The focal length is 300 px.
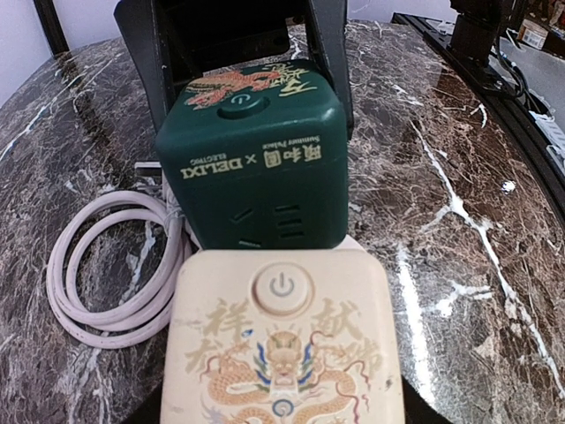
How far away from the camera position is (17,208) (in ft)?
0.667

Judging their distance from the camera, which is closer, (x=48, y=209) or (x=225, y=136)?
(x=225, y=136)

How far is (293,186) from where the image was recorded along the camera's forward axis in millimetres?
86

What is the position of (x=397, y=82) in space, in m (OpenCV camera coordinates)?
(0.138, -0.147, 0.301)

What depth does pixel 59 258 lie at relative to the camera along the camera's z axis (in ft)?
0.538

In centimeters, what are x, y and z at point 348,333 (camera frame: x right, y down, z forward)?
(1.7, 2.7, 6.4)

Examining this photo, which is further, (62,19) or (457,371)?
(62,19)

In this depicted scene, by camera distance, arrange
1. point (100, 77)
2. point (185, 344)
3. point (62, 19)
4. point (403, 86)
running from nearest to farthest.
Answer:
point (185, 344) → point (403, 86) → point (100, 77) → point (62, 19)

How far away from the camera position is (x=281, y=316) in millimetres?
67

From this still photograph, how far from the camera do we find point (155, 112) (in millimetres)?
99

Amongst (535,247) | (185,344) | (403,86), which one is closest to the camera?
(185,344)

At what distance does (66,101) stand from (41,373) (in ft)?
1.082

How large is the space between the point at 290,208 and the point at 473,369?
0.469 feet

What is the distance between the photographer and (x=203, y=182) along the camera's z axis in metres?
0.084

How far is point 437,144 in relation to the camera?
237 mm

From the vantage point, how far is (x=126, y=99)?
0.293 meters

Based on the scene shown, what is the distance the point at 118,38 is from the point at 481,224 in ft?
1.985

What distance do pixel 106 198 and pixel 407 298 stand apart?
20.6 cm

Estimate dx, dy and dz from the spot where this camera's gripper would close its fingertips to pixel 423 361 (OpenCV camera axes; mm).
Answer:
(76, 25, 43)

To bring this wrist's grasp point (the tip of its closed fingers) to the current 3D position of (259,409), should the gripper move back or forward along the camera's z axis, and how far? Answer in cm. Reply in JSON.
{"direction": "back", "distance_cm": 3.8}

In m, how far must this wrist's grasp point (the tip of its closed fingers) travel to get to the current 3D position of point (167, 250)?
0.096

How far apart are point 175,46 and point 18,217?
214 millimetres

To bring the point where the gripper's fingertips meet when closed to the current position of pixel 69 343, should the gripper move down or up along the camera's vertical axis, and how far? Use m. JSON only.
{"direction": "down", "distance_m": 0.023}

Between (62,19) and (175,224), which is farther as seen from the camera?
(62,19)

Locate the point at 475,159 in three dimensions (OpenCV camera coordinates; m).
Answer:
(0.178, -0.048, 0.226)

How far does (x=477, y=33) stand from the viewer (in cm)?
29.8

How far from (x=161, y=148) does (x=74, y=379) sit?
14.7 cm
